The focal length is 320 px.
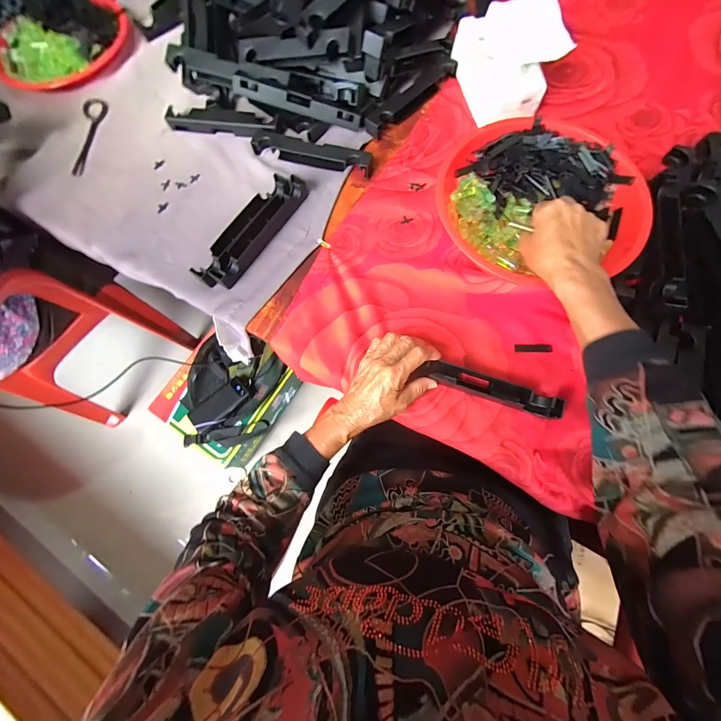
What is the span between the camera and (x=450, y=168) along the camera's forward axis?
432 mm

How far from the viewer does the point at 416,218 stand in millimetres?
483

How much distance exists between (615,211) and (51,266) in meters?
0.964

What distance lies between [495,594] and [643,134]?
2.272 ft

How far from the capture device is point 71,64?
59.5 cm

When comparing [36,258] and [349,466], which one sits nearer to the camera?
[349,466]

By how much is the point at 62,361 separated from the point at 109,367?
15.5 centimetres

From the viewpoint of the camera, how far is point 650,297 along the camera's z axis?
0.404 meters

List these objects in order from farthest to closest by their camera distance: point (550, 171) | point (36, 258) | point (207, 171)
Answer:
1. point (36, 258)
2. point (207, 171)
3. point (550, 171)

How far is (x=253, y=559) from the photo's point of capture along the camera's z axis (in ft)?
1.025

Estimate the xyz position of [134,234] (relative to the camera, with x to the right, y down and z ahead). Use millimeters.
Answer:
(-345, -193, 495)

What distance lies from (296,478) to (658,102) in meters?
0.807

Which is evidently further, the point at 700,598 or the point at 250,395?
the point at 250,395

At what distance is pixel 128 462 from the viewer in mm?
1100

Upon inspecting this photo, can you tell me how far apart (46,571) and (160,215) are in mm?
1023

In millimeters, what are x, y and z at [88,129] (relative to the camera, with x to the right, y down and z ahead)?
(-477, -405, 569)

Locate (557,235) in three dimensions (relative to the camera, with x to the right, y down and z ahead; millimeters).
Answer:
(208, -131, 341)

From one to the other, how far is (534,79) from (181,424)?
1.013 meters

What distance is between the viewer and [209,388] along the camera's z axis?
88.7 cm

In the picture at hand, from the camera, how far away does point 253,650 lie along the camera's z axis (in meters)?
0.199

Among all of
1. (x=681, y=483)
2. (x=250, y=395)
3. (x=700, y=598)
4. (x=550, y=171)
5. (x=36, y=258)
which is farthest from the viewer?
(x=250, y=395)

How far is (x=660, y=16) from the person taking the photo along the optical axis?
60.0 centimetres
